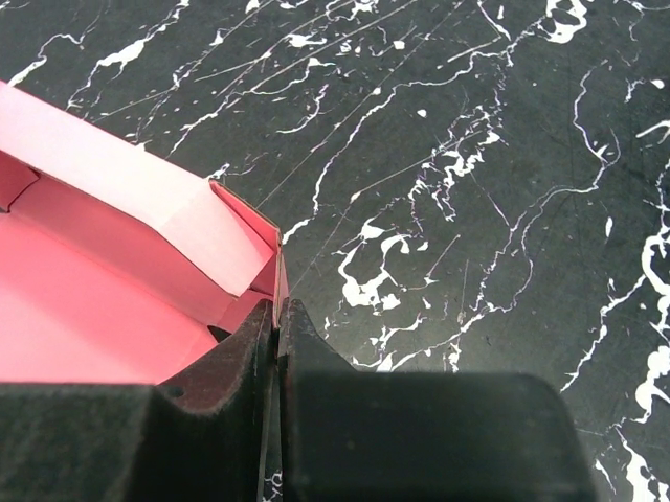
A string stretched from the spot at pixel (546, 252) to the box @ (13, 303) would measure 235 mm.
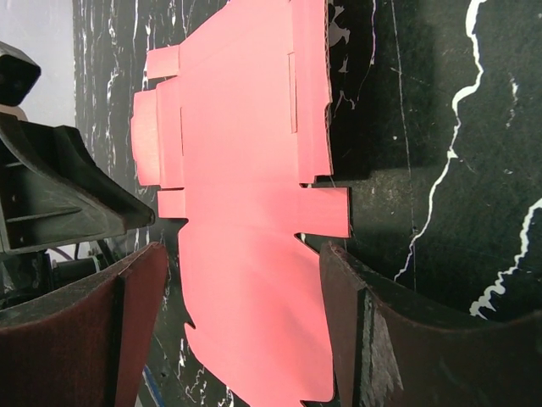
A string stretched from the spot at pixel (374, 120) to the sheet @ (239, 153) would measure 88 mm.
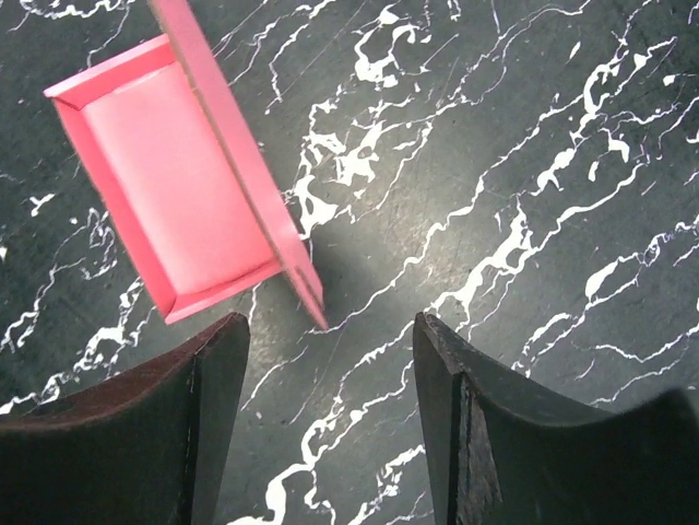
A string stretched from the spot at pixel (158, 225) to the paper box @ (177, 182) would measure 26 mm.
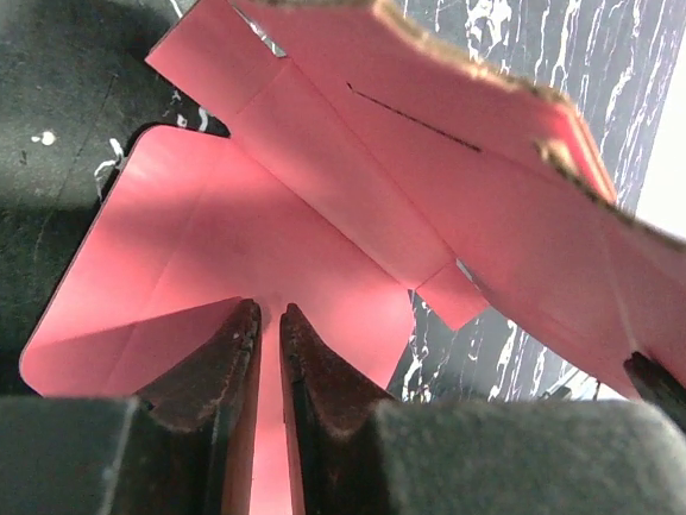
A string stretched from the paper box @ (221, 236) to the spot at pixel (532, 79) would measure 221 mm.
